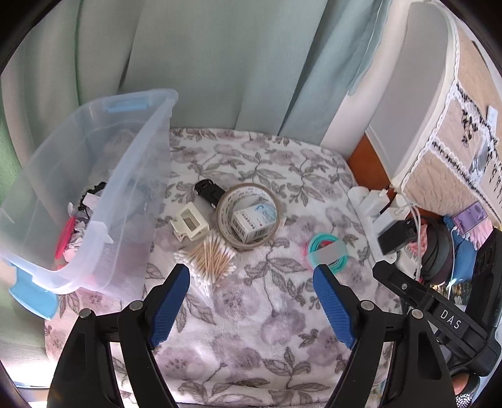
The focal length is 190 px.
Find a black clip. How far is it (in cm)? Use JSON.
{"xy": [208, 193], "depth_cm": 31.0}
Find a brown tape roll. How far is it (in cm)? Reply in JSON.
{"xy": [223, 214], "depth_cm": 26.9}
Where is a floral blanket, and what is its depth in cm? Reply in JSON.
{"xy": [251, 314], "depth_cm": 23.0}
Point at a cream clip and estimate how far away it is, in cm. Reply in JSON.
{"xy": [189, 224], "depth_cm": 26.8}
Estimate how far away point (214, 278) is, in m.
0.232
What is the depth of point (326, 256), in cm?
27.0
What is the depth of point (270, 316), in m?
0.232
